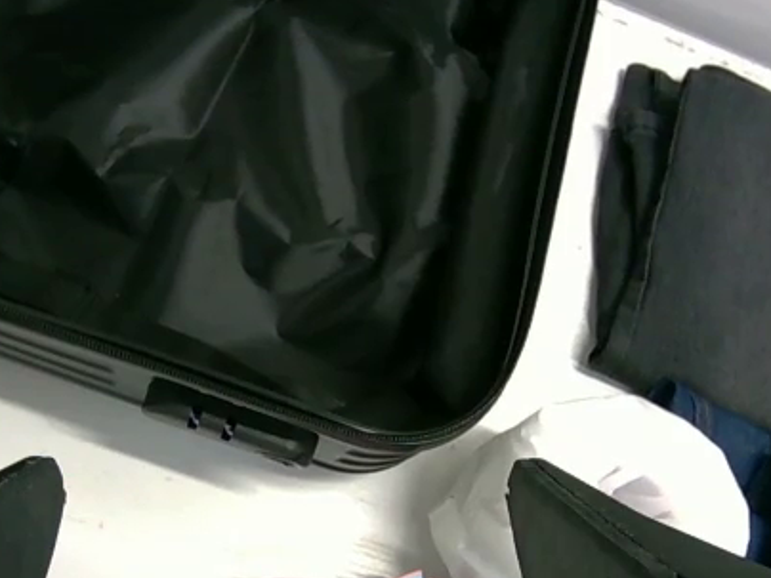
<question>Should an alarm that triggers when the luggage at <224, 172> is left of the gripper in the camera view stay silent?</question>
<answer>no</answer>
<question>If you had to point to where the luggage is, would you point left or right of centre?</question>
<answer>left</answer>
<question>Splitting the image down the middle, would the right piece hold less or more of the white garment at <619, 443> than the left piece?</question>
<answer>more</answer>
